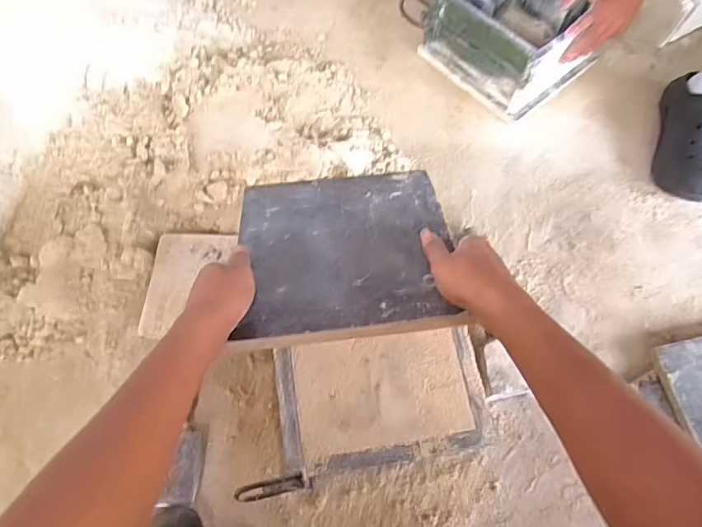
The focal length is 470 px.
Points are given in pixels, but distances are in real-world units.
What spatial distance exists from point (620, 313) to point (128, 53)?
902 mm

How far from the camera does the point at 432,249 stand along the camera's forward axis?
472 millimetres

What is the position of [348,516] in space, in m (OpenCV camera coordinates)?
(-0.003, 0.327, 0.610)

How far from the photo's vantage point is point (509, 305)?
381mm

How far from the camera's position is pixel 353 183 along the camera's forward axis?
598mm

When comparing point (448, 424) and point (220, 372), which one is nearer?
point (448, 424)

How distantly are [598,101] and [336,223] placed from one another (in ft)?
2.01

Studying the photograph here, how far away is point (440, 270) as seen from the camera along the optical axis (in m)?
0.45

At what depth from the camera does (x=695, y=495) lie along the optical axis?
252mm

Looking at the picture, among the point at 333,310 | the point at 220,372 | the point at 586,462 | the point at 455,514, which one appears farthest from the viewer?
the point at 220,372

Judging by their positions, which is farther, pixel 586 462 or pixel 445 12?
pixel 445 12

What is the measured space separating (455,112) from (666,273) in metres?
0.43

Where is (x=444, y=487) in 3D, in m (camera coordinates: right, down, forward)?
(0.123, 0.295, 0.621)

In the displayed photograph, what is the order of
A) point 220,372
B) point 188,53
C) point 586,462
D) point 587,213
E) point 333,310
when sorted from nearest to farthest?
point 586,462 < point 333,310 < point 220,372 < point 587,213 < point 188,53

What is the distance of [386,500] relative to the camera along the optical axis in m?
0.61

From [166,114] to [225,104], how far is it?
0.10 metres

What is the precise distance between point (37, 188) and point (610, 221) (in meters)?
0.92

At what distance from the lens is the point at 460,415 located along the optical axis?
1.789 feet

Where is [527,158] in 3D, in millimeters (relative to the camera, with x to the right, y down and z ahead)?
(302, -180, 808)

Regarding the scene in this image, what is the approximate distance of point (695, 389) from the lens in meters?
0.64

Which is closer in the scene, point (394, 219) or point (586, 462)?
point (586, 462)

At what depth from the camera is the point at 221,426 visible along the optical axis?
2.140 ft

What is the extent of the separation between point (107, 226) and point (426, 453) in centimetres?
55.6
